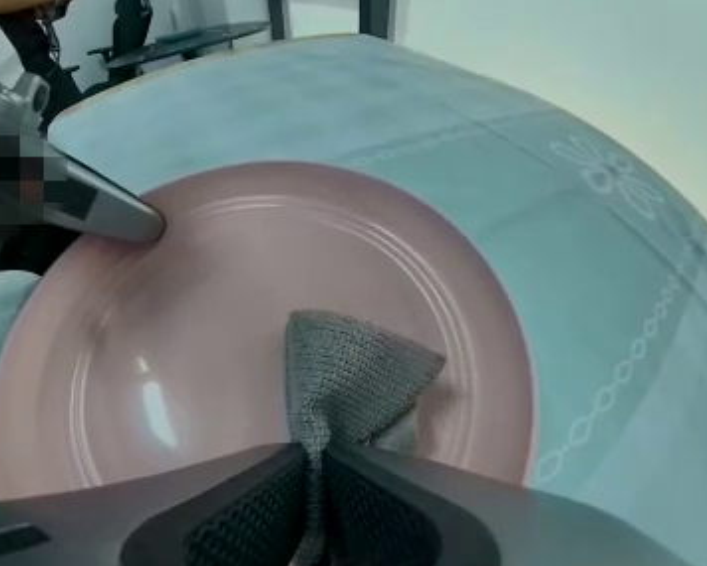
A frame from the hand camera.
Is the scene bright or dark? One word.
Bright
Which is nearer to us in this shot, the pink plate at (x=177, y=328) or point (x=433, y=62)?
The pink plate at (x=177, y=328).
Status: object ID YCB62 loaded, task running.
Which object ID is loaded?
YCB62
What's the distance to point (x=350, y=241) from the camera position?
Approx. 18.5 centimeters.
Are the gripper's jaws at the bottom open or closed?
The jaws are closed, pinching something between them.
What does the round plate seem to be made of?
Glossy plastic or ceramic
